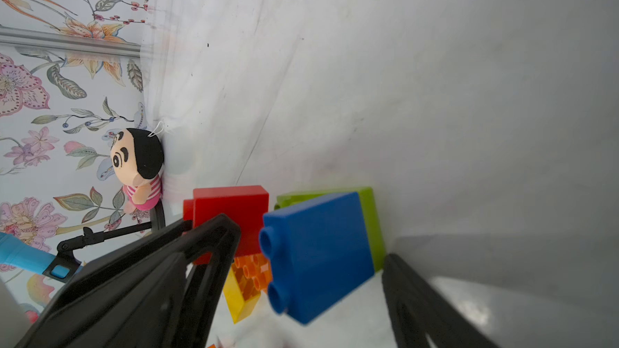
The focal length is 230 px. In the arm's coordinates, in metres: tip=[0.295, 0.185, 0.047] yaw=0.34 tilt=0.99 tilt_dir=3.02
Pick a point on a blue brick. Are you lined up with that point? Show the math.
Blue brick: pixel (334, 242)
Spot straight below the gripper: (343, 244)
Error right in the image ≈ 0.025 m, ignoring height (the point only appears left of the landing spot because of the viewpoint)
Error up in the image ≈ 0.022 m
Image right, in the arm's axes = (cos(yaw), sin(yaw)) = (cos(0.34), sin(0.34)) = (0.943, 0.333)
Image up, in the arm's axes = (-sin(yaw), cos(yaw)) = (-0.333, 0.943)
Move = error right * image right + error up * image up = 0.025 * (0.943, 0.333) + 0.022 * (-0.333, 0.943) = (0.016, 0.029) m
Goal = tip + move = (0.295, 0.185) + (0.016, 0.029) = (0.311, 0.214) m
Distance to move = sqrt(0.016^2 + 0.029^2) = 0.033 m
Lined up (within 0.02 m)? 0.033 >= 0.02, so no
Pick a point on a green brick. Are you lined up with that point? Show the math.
Green brick: pixel (375, 238)
Spot straight below the gripper: (343, 244)
Error right in the image ≈ 0.020 m
Error up in the image ≈ 0.013 m
Image right, in the arm's axes = (cos(yaw), sin(yaw)) = (cos(0.34), sin(0.34)) = (0.943, 0.333)
Image up, in the arm's axes = (-sin(yaw), cos(yaw)) = (-0.333, 0.943)
Move = error right * image right + error up * image up = 0.020 * (0.943, 0.333) + 0.013 * (-0.333, 0.943) = (0.015, 0.019) m
Goal = tip + move = (0.295, 0.185) + (0.015, 0.019) = (0.310, 0.204) m
Distance to move = sqrt(0.015^2 + 0.019^2) = 0.024 m
Lined up (within 0.02 m)? 0.024 >= 0.02, so no
